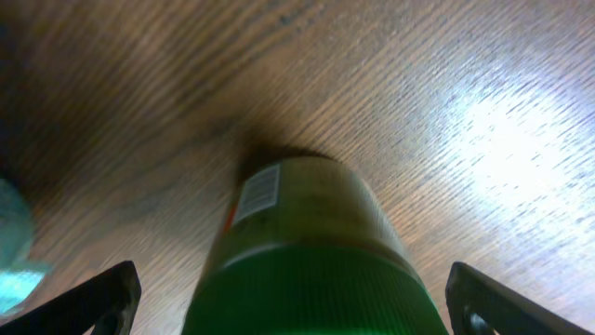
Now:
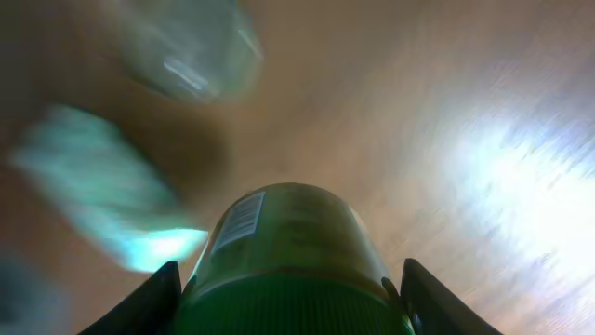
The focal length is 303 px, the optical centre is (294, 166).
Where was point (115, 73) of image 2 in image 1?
out of view
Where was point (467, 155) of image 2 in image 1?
[559, 114]
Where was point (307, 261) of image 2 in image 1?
on the gripper
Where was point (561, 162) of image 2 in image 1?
out of view
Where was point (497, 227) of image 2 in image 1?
[577, 236]
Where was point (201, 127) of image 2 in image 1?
[14, 35]
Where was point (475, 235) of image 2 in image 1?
[537, 249]
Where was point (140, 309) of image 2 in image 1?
on the gripper
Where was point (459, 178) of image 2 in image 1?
[535, 155]
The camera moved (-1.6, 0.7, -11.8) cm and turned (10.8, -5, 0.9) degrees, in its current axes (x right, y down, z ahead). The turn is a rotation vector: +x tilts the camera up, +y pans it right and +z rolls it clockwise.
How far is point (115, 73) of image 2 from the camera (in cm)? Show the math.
Match in image 1: out of view, so can't triangulate
Depth by eye ≈ 23.7 cm
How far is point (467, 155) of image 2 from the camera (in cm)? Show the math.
Match in image 1: (559, 114)
Lens distortion: small
Without the rotation = (559, 114) rotated by (-10.8, 5, -0.9) degrees = (604, 165)
Disparity in x = 604 - 467 = 137 px
Pixels from centre = 604 - 294 = 310 px
Depth = (focal length · move right - pixels from centre · move ahead) / disparity = (303 · (-1.6) - 310 · (-11.8)) / 137 = (-484.8 - (-3658)) / 137 = 3173.2 / 137 = 23.2 cm
